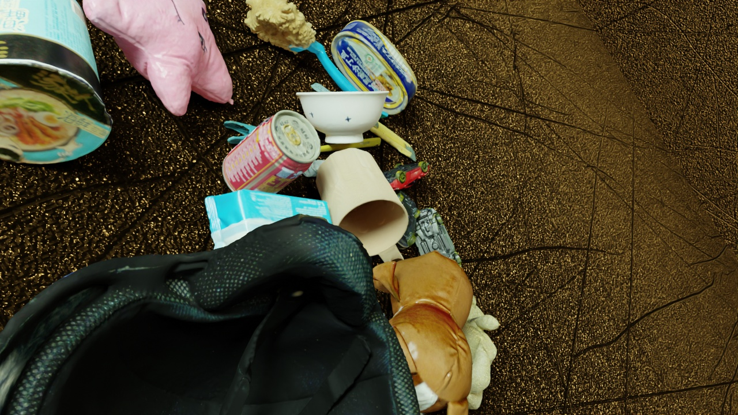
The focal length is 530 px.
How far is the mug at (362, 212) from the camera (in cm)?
62.2
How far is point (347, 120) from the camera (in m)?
0.649
